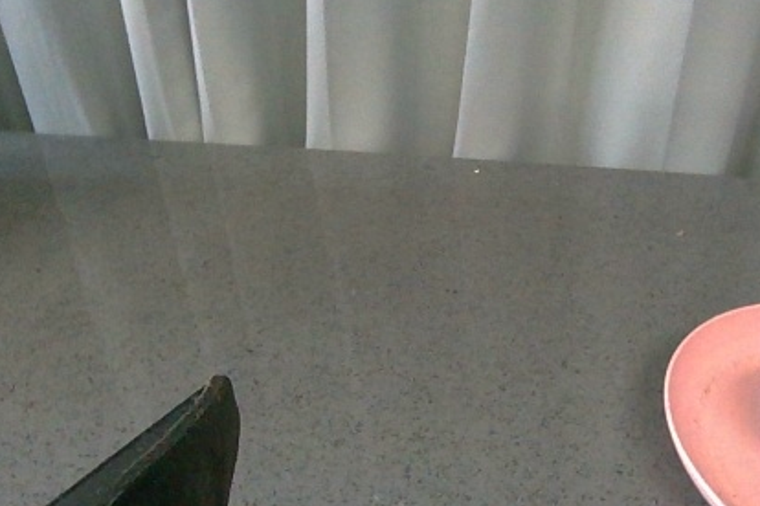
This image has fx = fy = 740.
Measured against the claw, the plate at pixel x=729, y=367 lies right.
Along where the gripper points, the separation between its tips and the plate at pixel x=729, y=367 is 28.6 cm.
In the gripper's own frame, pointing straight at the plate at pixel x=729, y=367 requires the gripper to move down.
